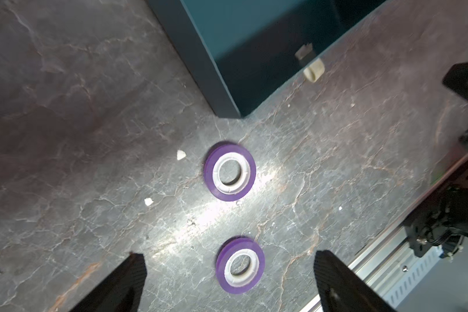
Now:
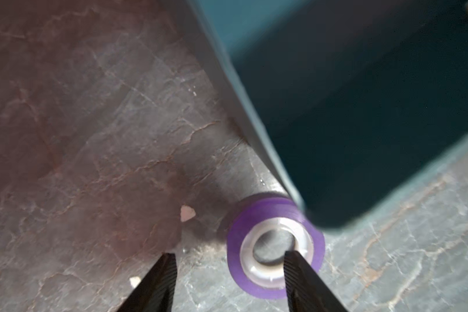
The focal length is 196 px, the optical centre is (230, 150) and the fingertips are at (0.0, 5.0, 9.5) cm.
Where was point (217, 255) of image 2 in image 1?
[198, 179]
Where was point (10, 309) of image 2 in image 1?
[56, 230]
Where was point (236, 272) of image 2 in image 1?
[211, 186]
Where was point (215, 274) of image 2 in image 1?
[198, 192]
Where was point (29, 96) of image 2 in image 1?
[86, 83]
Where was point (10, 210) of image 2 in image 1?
[65, 156]
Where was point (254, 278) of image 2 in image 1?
[220, 190]
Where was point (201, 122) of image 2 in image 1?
[188, 102]
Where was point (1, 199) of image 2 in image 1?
[59, 148]
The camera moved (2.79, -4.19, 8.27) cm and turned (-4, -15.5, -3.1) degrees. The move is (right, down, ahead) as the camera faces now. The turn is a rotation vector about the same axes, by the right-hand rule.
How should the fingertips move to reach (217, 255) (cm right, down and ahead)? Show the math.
Match in image 1: (198, 179)
Lens distortion: small
With the camera's turn undone = (198, 179) rotated by (4, 15.5, 3.1) degrees = (250, 165)
Parallax in y = 165 - 255 = -90 px
Pixels from centre = 165 - 150 = 15 px
Depth = (focal length * move down - pixels from centre * move ahead) / parallax = (196 * (-4.19) - 15 * 8.27) / (-90) = (-821.24 - 124.05) / (-90) = -945.29 / (-90) = 10.5 cm
Right of the camera ≈ -0.7 cm
Down from the camera ≈ 5.3 cm
From the fingertips = (right, down, depth) - fingertips = (-0.7, 5.3, 10.5) - (0.0, 5.0, 9.5) = (-0.7, 0.3, 1.0) cm
Is that point where the fingertips would close? maybe
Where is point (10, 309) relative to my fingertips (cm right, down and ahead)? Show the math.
Match in image 1: (56, 230)
Lens distortion: small
With the camera's turn undone = (56, 230) rotated by (4, 15.5, 3.1) degrees = (134, 196)
Parallax in x = 134 - 10 = 124 px
Pixels from centre = 134 - 230 = -96 px
Depth = (focal length * move right - pixels from centre * move ahead) / parallax = (196 * 2.79 - (-96) * 8.27) / 124 = (546.84 - (-793.92)) / 124 = 1340.76 / 124 = 10.8 cm
Right of the camera ≈ -12.1 cm
Down from the camera ≈ 8.3 cm
From the fingertips = (right, down, depth) - fingertips = (-12.1, 8.3, 10.8) - (0.0, 5.0, 9.5) = (-12.1, 3.3, 1.3) cm
Is that point where the fingertips would close? no
